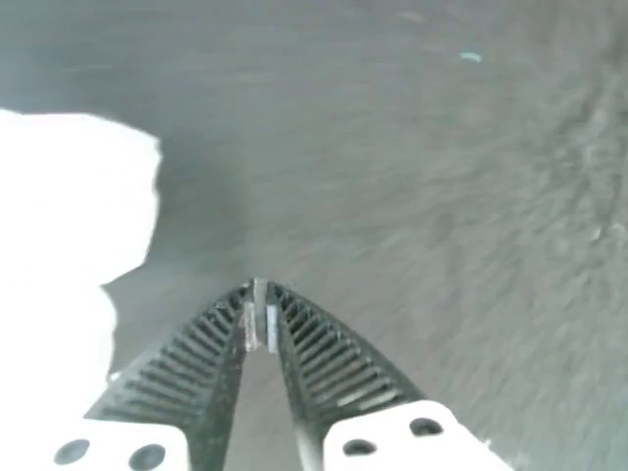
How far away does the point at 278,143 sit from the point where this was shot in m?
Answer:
The camera sees the point at 278,143 at a depth of 0.169m.
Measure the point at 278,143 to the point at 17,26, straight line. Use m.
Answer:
The segment joining the point at 278,143 and the point at 17,26 has a length of 0.087m.
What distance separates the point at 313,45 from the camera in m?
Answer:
In this image, the depth of the point at 313,45 is roughly 0.163m.
